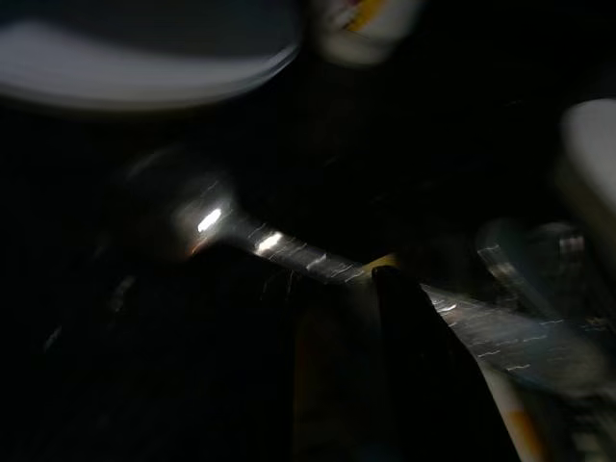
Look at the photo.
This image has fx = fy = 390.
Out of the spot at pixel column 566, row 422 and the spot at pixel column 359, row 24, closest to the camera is the spot at pixel column 566, row 422.
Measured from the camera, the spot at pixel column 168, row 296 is 128 mm away.
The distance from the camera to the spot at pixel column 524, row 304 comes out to 136 mm.
